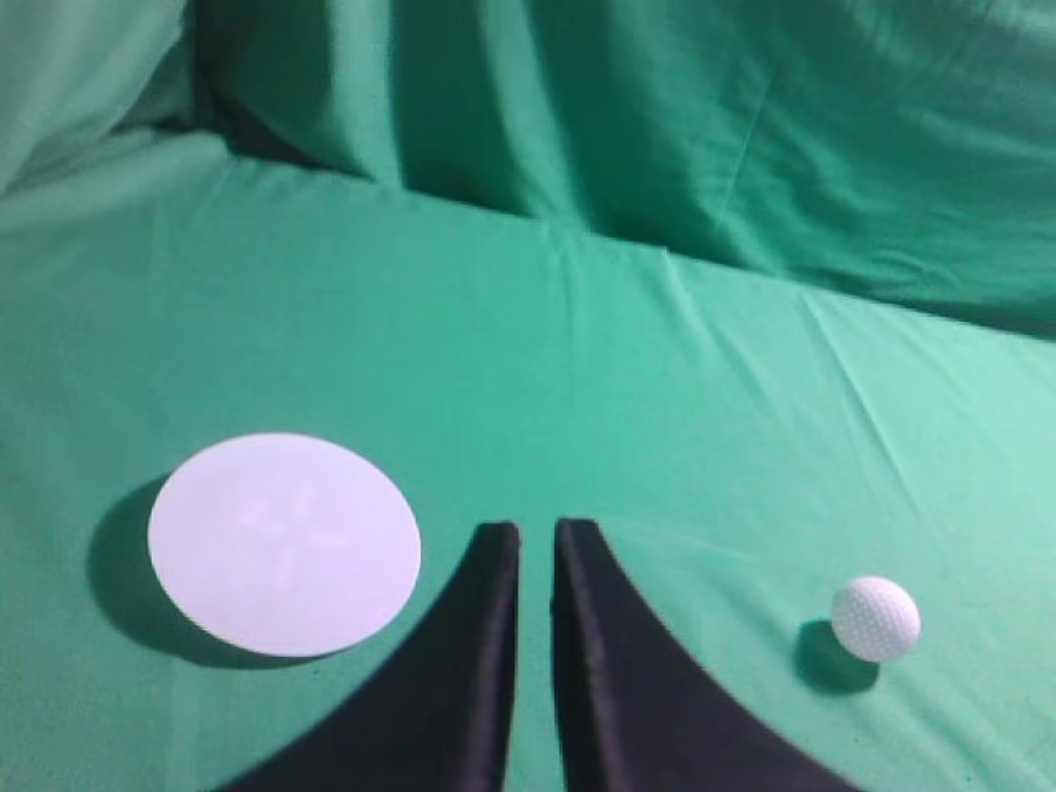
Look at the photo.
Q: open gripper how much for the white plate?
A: 116 mm
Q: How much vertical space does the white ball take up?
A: 40 mm
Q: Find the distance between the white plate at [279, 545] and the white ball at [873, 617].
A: 276 mm
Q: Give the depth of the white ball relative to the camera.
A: 383 mm
